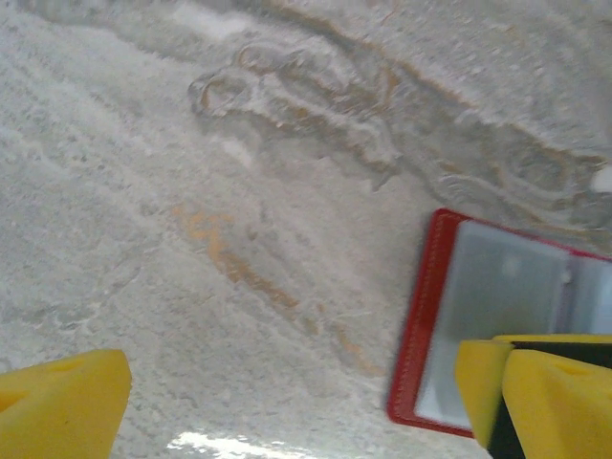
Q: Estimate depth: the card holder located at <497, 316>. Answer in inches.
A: 7.2 inches
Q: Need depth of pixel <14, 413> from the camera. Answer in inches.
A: 2.4 inches
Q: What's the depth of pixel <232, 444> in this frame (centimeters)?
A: 16.7 centimeters
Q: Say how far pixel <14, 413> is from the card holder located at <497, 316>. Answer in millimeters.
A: 187 millimeters
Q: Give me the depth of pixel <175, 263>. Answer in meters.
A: 0.169 meters
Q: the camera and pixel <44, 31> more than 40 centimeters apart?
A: No
